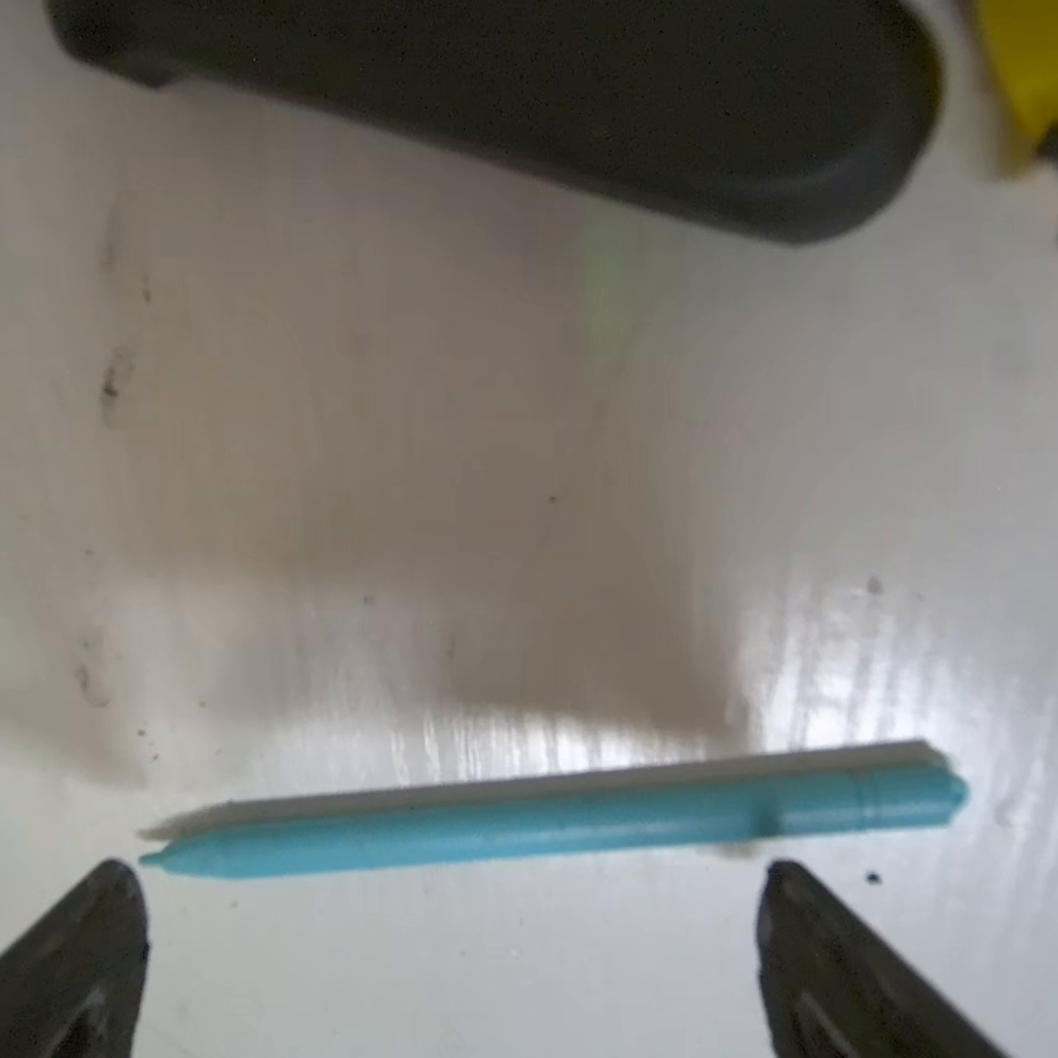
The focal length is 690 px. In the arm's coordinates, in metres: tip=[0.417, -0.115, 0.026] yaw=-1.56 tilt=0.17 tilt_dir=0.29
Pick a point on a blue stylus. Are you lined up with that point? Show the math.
Blue stylus: at (610, 808)
Where the gripper would land: (456, 844)
Gap right in the picture ≈ 0.023 m
Gap up in the picture ≈ 0.007 m
Picture right, in the arm's axes = (cos(yaw), sin(yaw)) = (cos(-1.56), sin(-1.56)) = (0.011, -1.000)
Picture up, in the arm's axes = (-sin(yaw), cos(yaw)) = (1.000, 0.011)
Move = gap right × picture right + gap up × picture up = 0.023 × (0.011, -1.000) + 0.007 × (1.000, 0.011) = (0.007, -0.023) m
Target = tip + move = (0.417, -0.115) + (0.007, -0.023) = (0.424, -0.138) m
Distance to move = √(0.007² + (-0.023)²) = 0.024 m
Lined up (within 0.02 m)? 0.024 ≥ 0.02, so no
